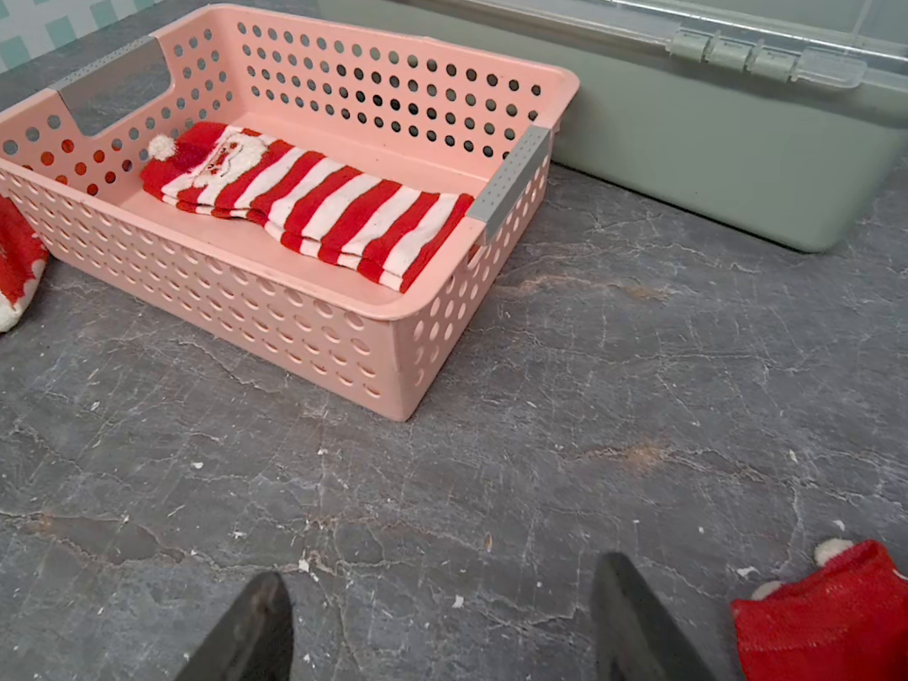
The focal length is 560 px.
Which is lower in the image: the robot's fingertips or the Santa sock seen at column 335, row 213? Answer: the robot's fingertips
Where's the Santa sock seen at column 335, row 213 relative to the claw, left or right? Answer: left
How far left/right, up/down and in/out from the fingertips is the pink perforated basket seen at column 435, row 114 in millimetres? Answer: right by 0 millimetres, up by 15 millimetres, forward by 354 millimetres
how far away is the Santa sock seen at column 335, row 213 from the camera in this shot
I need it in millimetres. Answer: 353 millimetres
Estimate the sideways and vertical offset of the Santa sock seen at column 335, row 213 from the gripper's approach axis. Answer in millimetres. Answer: left by 63 millimetres, down by 27 millimetres
